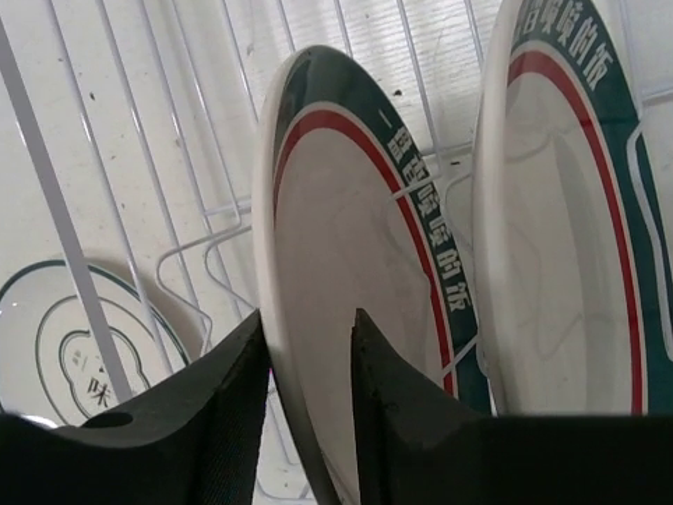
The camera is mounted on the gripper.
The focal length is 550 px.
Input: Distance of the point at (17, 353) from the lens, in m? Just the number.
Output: 0.44
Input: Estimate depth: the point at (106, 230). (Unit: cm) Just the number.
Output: 38
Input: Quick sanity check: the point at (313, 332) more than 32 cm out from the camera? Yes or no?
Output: No
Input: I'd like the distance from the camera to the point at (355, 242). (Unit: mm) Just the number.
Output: 187
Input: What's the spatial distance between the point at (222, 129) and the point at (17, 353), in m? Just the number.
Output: 0.27
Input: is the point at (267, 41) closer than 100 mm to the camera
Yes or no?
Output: No
